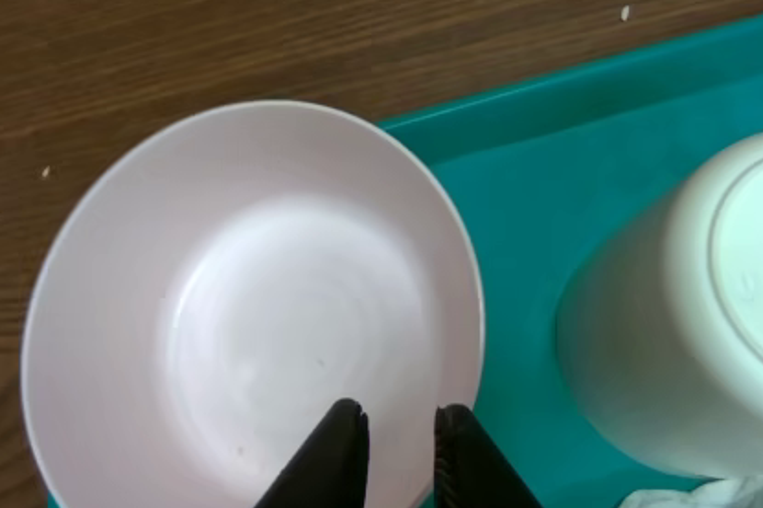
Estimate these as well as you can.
Along where the gripper points, the separation between its tips and the white bowl at (260, 289) is 8.9 cm.
To bring the tool in line with the white bowl at (260, 289), nudge it left.
